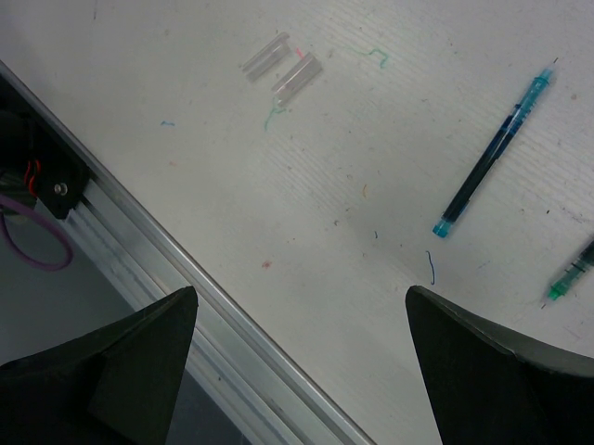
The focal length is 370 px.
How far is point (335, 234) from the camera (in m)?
0.278
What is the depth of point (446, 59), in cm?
23.5
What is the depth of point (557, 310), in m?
0.224
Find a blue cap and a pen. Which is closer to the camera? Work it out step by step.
Blue cap: at (442, 227), depth ~ 24.2 cm
Pen: at (522, 108), depth ~ 21.5 cm
Depths: 21.5 < 24.2
Closer: pen
